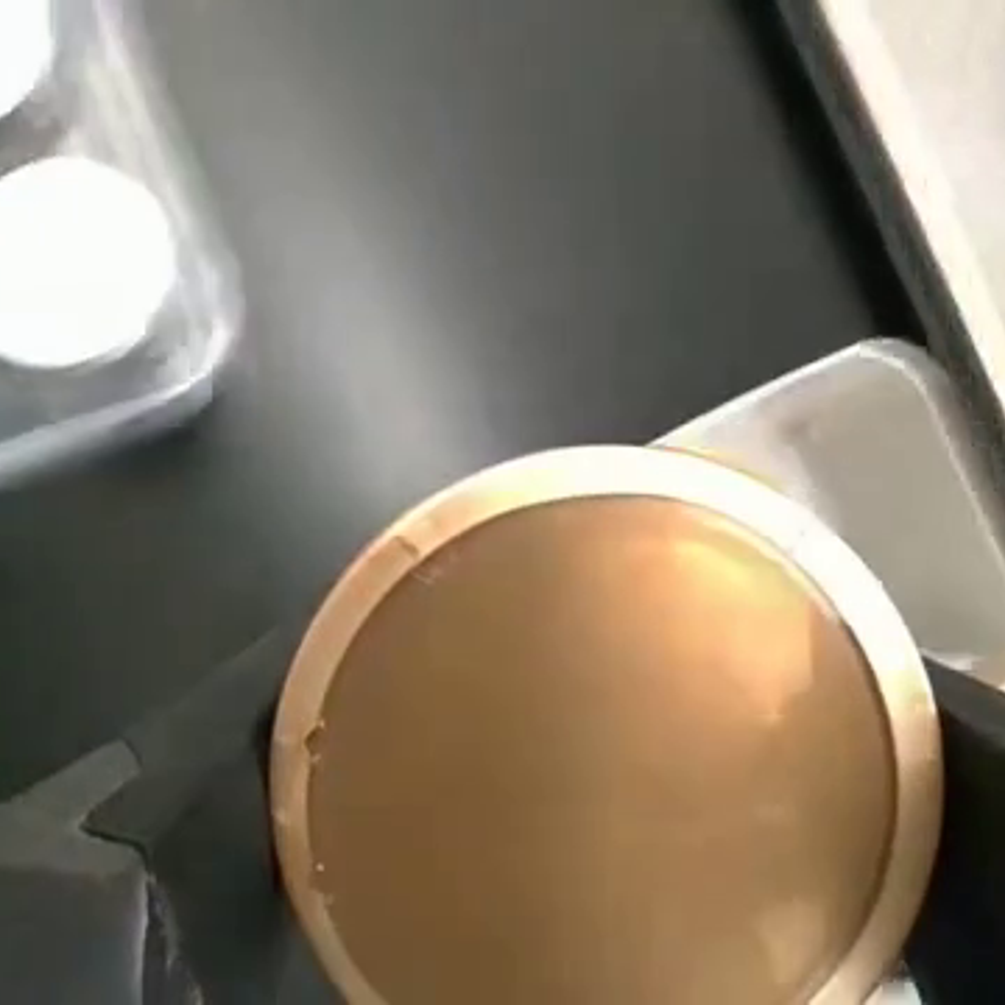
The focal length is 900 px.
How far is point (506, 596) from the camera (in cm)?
8.1
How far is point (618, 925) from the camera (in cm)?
8.0
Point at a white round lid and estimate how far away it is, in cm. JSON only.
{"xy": [62, 247], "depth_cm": 20.6}
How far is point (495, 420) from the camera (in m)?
0.345
